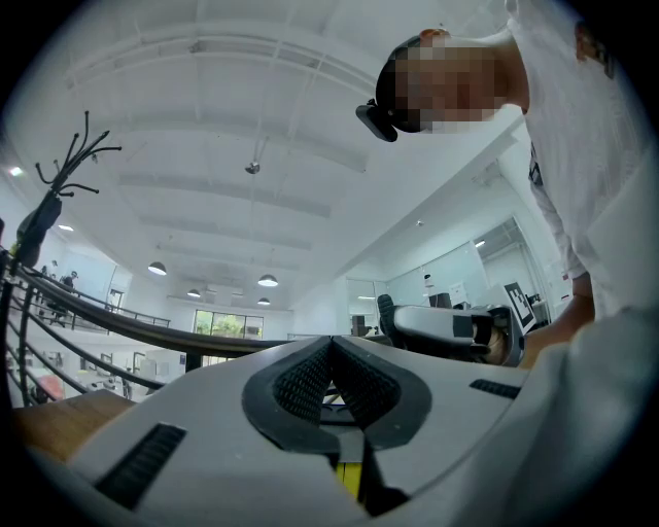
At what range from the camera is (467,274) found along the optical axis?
2.704m

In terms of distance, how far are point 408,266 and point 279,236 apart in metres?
4.029

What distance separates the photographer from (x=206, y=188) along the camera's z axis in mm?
2888

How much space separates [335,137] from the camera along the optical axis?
2279mm

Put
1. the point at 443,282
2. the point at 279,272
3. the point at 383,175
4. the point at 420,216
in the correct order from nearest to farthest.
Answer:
the point at 420,216
the point at 383,175
the point at 443,282
the point at 279,272

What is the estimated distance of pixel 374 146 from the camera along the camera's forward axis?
243.5 cm

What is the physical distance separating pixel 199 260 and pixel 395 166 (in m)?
7.100

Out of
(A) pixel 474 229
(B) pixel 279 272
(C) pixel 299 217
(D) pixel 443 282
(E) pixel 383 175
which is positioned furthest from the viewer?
(B) pixel 279 272

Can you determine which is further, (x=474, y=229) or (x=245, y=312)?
(x=245, y=312)

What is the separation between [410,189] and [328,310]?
3.460 metres

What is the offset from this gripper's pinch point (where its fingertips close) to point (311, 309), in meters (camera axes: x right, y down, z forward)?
(-0.696, 1.573, 5.221)

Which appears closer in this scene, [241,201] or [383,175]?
[383,175]

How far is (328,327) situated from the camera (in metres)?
4.036

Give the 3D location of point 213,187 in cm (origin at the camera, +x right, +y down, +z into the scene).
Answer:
(-277.0, -178.9, 294.8)

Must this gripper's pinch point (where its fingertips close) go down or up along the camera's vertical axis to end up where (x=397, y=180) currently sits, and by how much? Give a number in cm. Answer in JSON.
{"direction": "up", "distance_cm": 122.0}

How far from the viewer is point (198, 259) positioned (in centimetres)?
502.7

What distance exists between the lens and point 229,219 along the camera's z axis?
393.6 centimetres

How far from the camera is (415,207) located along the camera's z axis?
64.71 inches

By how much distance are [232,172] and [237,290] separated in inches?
208.21

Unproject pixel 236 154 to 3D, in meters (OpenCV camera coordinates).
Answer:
(-1.832, -2.106, 2.375)

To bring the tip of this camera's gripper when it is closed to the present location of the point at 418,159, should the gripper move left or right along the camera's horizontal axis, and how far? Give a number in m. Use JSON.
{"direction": "right", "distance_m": 1.109}

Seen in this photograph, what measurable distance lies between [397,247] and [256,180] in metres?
4.158

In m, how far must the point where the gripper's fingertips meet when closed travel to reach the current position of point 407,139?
2.741

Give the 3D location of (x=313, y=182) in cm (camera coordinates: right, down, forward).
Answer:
(-38.7, -179.4, 321.0)

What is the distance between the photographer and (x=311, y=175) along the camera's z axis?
302.8 centimetres

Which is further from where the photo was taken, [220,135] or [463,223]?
[463,223]

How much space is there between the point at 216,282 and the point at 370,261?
6991 mm
